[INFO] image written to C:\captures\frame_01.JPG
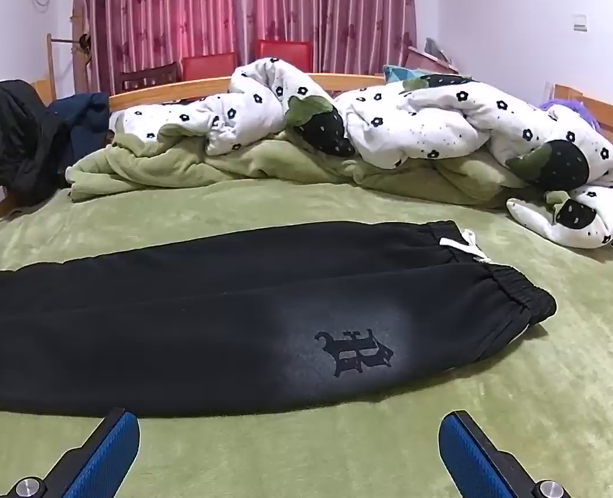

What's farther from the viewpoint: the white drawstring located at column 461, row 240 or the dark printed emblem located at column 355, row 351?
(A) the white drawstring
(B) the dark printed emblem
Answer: (A) the white drawstring
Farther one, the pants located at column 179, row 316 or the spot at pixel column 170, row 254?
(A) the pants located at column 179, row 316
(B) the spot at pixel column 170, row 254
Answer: (B) the spot at pixel column 170, row 254
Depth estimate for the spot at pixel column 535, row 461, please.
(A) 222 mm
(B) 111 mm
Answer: (A) 222 mm
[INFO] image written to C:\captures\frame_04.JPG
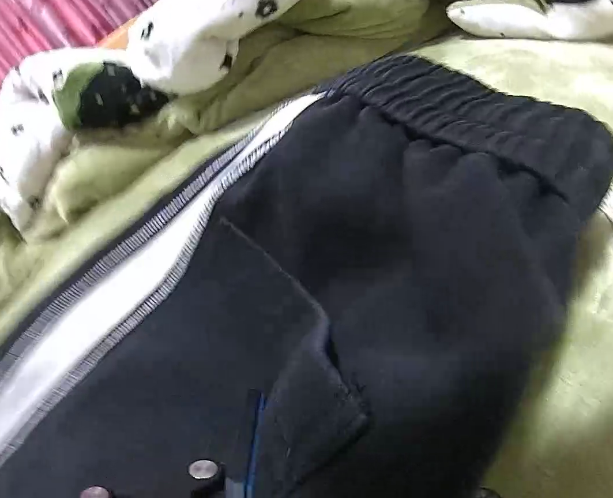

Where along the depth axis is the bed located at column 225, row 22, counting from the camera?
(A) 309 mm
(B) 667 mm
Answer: (A) 309 mm
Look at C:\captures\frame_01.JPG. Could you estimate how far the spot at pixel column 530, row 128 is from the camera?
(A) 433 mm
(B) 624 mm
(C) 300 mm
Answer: (B) 624 mm
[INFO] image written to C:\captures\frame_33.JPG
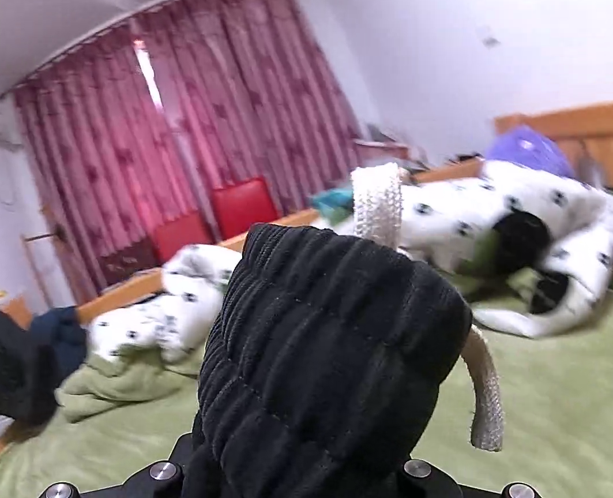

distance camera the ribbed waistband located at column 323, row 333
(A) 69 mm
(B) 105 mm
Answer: (A) 69 mm
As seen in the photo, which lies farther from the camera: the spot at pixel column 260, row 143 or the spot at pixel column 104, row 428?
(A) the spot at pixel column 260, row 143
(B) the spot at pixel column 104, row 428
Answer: (A) the spot at pixel column 260, row 143
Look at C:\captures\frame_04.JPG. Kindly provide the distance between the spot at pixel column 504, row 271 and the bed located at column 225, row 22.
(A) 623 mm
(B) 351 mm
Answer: (B) 351 mm
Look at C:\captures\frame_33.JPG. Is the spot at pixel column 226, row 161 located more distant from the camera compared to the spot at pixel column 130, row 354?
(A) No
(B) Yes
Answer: (B) Yes
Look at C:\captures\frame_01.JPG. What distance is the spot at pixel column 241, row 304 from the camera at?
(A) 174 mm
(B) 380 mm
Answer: (B) 380 mm
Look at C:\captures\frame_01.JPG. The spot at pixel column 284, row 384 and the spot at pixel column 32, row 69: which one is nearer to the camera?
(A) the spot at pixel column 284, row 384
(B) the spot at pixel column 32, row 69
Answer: (A) the spot at pixel column 284, row 384
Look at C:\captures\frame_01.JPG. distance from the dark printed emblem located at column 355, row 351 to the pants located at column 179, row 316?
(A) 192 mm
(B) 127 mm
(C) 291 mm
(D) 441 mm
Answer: (A) 192 mm
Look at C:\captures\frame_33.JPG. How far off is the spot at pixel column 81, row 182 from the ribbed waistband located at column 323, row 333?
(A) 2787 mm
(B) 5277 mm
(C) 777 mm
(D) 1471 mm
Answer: (A) 2787 mm
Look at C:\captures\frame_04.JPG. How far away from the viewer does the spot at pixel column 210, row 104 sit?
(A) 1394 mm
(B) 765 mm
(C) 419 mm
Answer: (C) 419 mm
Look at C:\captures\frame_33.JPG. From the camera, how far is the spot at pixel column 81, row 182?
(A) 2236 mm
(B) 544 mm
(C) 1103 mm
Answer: (A) 2236 mm
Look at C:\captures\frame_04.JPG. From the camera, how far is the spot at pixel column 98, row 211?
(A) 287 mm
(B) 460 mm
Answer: (B) 460 mm
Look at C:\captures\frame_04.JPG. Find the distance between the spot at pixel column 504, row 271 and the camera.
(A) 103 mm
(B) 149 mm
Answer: (A) 103 mm
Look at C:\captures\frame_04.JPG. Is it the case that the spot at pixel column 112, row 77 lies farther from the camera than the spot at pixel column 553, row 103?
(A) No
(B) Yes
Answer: (B) Yes
